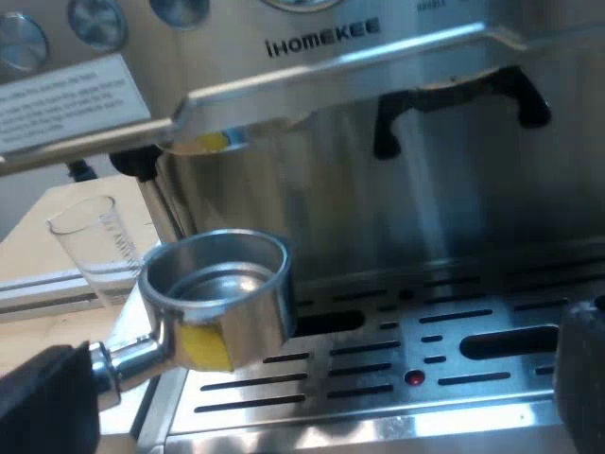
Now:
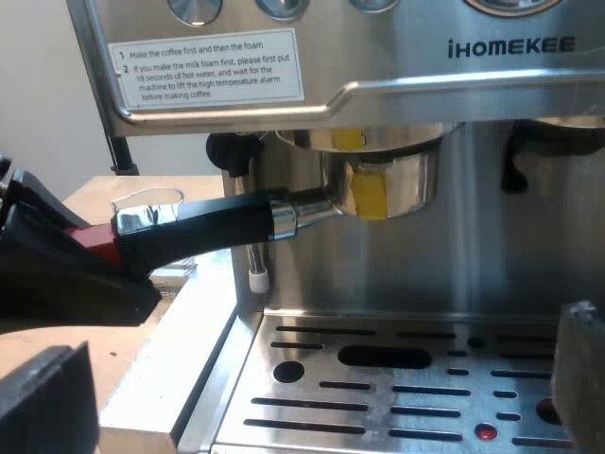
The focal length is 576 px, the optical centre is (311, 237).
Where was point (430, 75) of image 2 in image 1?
[258, 75]
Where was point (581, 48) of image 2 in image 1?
[386, 27]
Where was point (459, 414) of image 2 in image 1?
[390, 366]
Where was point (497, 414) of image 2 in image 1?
[425, 359]
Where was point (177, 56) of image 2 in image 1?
[22, 98]
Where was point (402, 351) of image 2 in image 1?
[338, 315]
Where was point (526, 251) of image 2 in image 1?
[435, 200]
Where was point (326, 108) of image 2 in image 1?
[172, 120]
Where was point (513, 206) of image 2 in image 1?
[413, 161]
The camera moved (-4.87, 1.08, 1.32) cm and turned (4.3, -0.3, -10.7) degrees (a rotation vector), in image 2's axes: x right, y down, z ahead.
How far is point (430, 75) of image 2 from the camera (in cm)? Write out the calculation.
In image 1: (258, 75)
Lens distortion: small
Corrected for the turn = (258, 75) rotated by (-4.3, 0.3, 10.7) degrees = (288, 114)
Parallax in x = 288 − 430 = -142 px
Pixels from centre = 288 − 311 = -23 px
Depth = (focal length × move right − pixels from centre × move ahead) ÷ parallax = (576 × (-4.87) − (-23) × 1.32) ÷ (-142) = (-2805.12 − (-30.36)) ÷ (-142) = -2774.76 ÷ (-142) = 19.5 cm
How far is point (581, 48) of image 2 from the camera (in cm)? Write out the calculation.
In image 1: (386, 27)
Lens distortion: small
Corrected for the turn = (386, 27) rotated by (-4.3, 0.3, 10.7) degrees = (420, 92)
Parallax in x = 420 − 581 = -161 px
Pixels from centre = 420 − 311 = 109 px
Depth = (focal length × move right − pixels from centre × move ahead) ÷ parallax = (576 × (-4.87) − 109 × 1.32) ÷ (-161) = (-2805.12 − 143.88) ÷ (-161) = -2949 ÷ (-161) = 18.3 cm
